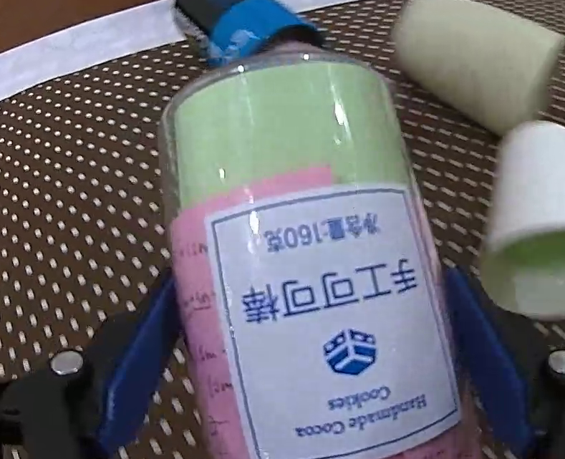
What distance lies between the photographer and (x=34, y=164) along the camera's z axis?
0.27 meters

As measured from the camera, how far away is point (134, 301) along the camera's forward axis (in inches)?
8.68

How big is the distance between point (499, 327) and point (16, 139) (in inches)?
12.89

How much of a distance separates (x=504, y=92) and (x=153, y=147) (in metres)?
0.22

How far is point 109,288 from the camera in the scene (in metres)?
0.23

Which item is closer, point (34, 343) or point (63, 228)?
point (34, 343)

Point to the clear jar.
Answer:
[310,297]

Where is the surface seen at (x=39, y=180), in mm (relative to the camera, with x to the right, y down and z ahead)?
(-163, -27, 262)

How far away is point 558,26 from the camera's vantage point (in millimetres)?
340

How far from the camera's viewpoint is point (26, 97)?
0.31m

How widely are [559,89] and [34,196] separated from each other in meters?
0.40

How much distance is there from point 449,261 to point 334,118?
158 mm

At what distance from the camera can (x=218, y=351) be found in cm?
9.0

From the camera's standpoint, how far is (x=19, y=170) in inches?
10.53

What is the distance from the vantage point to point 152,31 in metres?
0.34

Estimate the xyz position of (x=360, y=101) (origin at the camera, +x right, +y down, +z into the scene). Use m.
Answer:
(0.018, -0.030, 0.098)

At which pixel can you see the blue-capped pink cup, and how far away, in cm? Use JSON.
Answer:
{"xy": [238, 25], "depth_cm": 24.6}

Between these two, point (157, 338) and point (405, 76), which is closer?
point (157, 338)

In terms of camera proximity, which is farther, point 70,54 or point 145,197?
point 70,54
